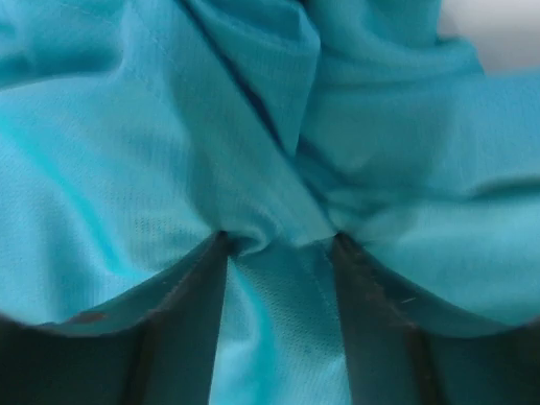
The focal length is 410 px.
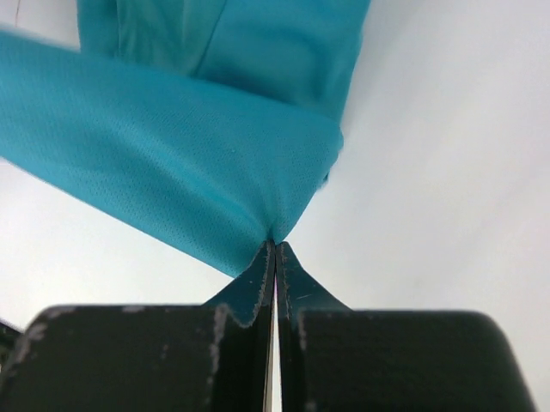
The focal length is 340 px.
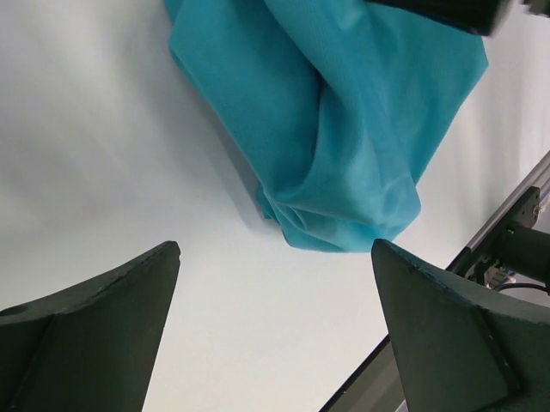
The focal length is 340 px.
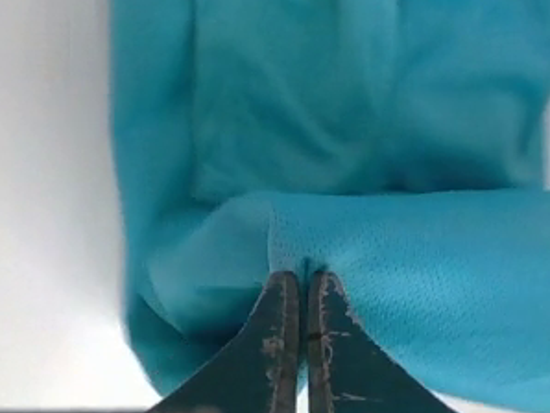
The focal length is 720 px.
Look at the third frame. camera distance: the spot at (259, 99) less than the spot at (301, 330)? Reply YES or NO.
YES
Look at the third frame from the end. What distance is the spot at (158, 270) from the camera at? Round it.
12 inches
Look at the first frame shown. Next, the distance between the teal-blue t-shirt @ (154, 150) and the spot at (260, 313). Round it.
3 inches
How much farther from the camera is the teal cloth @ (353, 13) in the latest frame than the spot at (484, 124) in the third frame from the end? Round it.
2 inches
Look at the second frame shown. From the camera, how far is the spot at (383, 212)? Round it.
11 inches
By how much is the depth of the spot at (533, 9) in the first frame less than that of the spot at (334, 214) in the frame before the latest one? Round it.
2 inches
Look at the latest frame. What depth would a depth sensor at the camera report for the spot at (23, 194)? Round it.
11 inches
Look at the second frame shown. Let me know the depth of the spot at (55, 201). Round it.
12 inches
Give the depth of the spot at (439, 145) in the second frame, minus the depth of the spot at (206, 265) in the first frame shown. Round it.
5 inches
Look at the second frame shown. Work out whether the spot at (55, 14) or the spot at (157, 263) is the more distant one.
the spot at (157, 263)
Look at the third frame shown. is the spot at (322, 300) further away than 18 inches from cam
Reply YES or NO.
NO
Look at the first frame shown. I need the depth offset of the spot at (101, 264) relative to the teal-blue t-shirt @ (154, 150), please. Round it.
1 inch
